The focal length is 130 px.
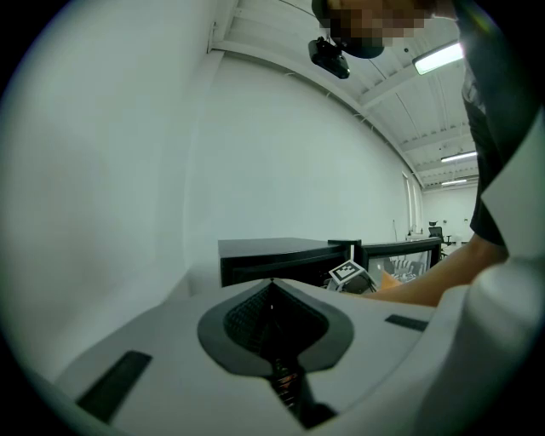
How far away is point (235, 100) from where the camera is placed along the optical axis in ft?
2.46

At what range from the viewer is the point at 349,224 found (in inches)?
44.42

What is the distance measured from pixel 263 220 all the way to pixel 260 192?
0.576 feet

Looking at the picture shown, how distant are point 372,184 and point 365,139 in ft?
2.42

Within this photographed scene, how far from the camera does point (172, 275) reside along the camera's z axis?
1.749 ft

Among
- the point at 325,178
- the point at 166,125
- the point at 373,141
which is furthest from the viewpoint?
the point at 373,141

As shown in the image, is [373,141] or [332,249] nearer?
[332,249]

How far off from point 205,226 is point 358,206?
139.2cm

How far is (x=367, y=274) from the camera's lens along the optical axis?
243 millimetres

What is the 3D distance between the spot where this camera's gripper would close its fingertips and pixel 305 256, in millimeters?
201

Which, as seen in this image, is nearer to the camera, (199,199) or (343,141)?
(199,199)

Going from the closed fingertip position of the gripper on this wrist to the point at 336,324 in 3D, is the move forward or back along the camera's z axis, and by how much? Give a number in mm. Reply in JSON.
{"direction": "back", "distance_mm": 66}

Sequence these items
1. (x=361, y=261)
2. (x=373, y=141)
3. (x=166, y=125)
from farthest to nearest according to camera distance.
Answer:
(x=373, y=141), (x=166, y=125), (x=361, y=261)

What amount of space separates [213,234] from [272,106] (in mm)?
1082

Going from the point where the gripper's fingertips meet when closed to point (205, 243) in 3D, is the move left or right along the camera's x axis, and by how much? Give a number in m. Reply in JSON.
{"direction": "left", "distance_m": 0.366}

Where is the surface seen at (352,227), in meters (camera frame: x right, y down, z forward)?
(0.795, 0.103, 1.151)

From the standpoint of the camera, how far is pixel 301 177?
3.027 feet

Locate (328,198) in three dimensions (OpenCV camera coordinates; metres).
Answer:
(0.468, -0.157, 1.027)

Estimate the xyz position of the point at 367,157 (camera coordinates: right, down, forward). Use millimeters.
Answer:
(1291, -823, 1425)

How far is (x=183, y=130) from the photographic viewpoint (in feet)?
1.95

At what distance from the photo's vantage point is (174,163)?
1.890 ft

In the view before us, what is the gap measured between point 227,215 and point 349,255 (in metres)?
0.61

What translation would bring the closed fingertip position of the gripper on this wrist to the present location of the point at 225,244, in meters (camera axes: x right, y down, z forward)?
(-0.160, 0.035, 0.283)

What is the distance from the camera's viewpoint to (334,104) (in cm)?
126.1

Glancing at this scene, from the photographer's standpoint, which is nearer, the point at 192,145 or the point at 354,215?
the point at 192,145

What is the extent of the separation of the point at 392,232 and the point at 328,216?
1.61 m

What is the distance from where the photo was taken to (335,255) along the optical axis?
34.7cm
